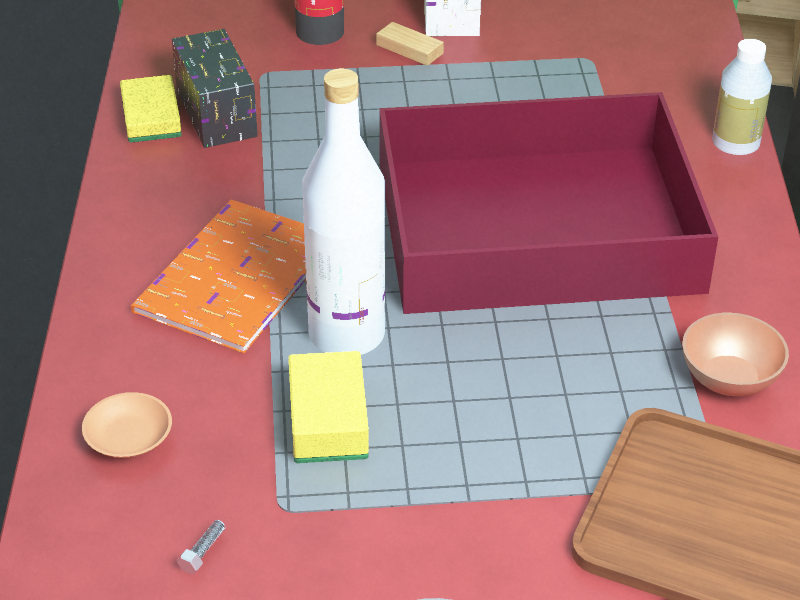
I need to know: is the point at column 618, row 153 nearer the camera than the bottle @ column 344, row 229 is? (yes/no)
No.

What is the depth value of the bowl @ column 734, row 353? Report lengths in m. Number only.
1.63

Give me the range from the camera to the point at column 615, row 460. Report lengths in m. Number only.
1.51

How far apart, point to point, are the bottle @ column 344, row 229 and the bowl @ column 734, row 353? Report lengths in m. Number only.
0.41

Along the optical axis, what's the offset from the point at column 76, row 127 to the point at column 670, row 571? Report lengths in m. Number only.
-1.64

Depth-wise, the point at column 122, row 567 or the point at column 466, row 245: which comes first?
point at column 122, row 567

